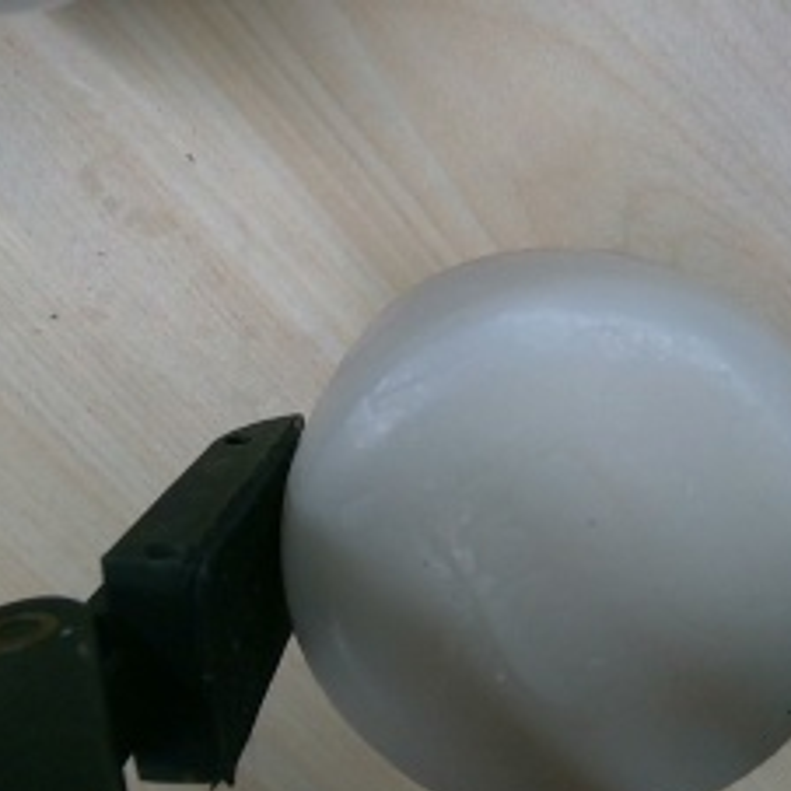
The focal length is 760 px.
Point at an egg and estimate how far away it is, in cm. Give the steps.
Pixel: (579, 519)
Edge pixels: (367, 334), (778, 744)
Size in pixels = √((778 − 367)² + (744 − 334)²) = 581 px
Real size ≈ 6.1 cm
Depth = focal length × real size ÷ size in pixels = 760 × 6.1 ÷ 581 = 8.0 cm
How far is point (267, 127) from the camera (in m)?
0.15
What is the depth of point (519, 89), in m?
0.14
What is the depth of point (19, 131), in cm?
14.6
